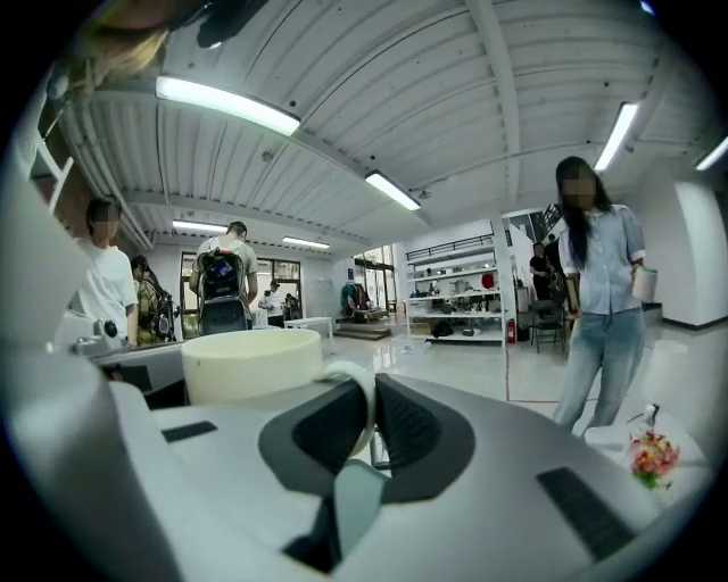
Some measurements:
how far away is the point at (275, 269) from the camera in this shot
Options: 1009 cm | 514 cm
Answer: 514 cm
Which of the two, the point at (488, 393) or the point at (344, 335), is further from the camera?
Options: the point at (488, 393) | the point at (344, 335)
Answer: the point at (344, 335)
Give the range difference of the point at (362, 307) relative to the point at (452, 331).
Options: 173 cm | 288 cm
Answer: 288 cm
